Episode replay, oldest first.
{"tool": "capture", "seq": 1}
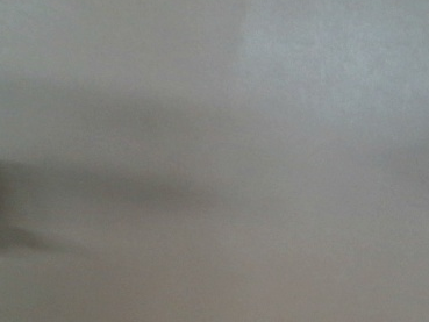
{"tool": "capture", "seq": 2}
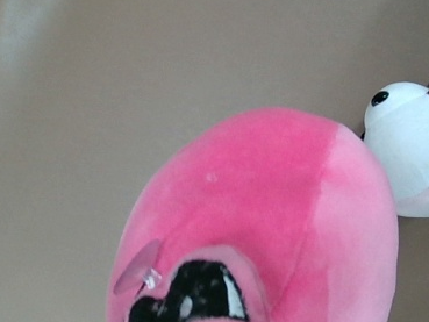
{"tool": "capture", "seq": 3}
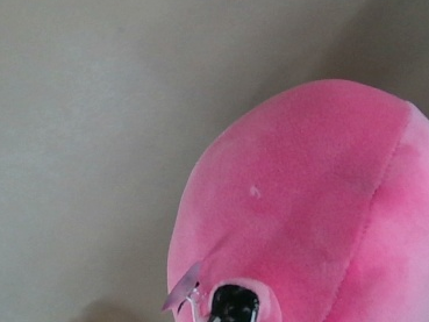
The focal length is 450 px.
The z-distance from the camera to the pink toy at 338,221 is 7 inches.
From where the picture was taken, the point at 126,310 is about 21 inches away.
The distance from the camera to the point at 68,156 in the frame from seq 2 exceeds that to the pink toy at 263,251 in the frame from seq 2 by 20 inches.
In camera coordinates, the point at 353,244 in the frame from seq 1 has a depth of 21 inches.
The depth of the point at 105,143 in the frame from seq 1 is 21 inches.
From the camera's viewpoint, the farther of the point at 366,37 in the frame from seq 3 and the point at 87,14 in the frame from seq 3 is the point at 87,14 in the frame from seq 3.
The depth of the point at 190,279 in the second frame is 5 inches.
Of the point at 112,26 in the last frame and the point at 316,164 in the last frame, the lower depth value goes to the point at 316,164 in the last frame.
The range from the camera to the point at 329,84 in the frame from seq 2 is 19 inches.
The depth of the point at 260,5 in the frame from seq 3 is 12 inches.
